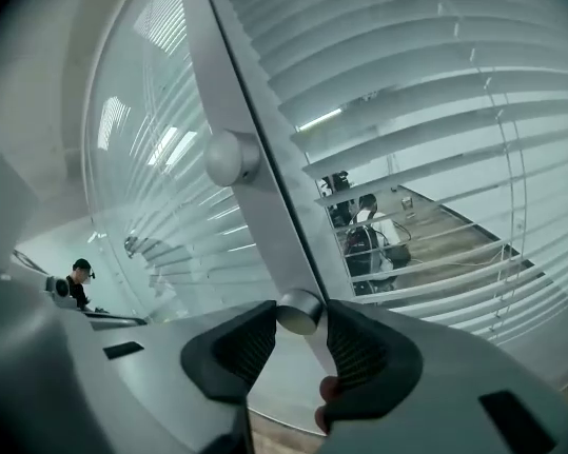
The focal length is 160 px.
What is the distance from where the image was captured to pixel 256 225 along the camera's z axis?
4.16 inches

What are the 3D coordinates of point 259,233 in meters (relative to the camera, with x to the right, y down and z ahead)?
(-0.016, 0.004, 0.106)

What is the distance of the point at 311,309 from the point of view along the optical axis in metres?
0.096

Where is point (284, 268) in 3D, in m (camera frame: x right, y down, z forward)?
(0.000, 0.028, 0.106)

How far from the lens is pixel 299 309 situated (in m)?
0.095

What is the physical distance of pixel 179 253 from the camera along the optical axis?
21.0cm

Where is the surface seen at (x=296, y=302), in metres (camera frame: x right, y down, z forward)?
(0.007, 0.049, 0.098)

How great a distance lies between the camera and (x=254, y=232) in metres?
0.107

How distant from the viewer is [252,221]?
0.106 m

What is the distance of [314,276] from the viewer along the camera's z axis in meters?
0.101

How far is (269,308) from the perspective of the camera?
0.301ft

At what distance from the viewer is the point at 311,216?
10.0 cm
